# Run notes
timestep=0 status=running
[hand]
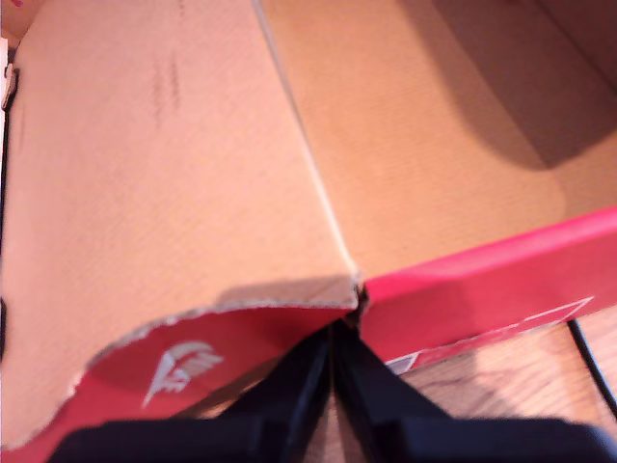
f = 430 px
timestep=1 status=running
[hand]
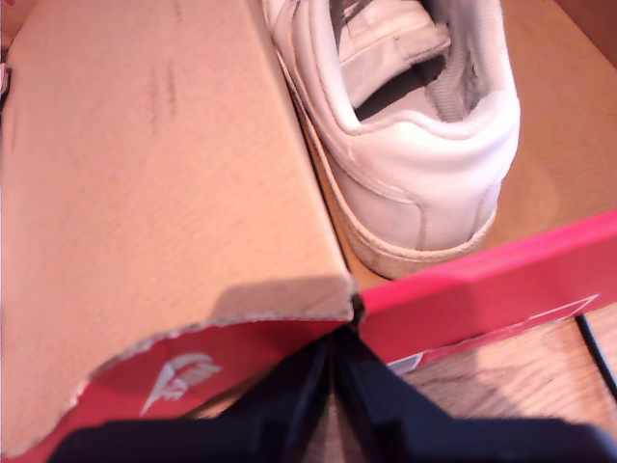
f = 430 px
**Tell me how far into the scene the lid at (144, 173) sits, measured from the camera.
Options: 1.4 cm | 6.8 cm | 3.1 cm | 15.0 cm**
15.0 cm

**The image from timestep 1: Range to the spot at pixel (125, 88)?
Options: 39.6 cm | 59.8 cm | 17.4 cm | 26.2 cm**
17.4 cm

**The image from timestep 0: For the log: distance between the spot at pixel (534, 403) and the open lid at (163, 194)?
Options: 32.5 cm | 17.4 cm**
17.4 cm

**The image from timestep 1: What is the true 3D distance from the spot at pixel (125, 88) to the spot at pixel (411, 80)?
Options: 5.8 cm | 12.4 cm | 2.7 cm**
12.4 cm

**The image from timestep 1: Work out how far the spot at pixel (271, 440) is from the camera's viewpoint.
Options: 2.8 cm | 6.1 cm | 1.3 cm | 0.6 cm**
6.1 cm

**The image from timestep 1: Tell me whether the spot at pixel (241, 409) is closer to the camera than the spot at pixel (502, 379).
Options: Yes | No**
Yes

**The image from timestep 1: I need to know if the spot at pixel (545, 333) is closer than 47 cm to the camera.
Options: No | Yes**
Yes

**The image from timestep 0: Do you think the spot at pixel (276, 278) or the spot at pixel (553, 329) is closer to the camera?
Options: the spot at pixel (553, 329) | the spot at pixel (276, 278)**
the spot at pixel (276, 278)

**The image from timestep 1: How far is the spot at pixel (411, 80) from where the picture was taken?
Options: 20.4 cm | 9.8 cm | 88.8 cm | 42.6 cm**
20.4 cm

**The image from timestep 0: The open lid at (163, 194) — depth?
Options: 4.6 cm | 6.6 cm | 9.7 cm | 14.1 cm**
14.1 cm

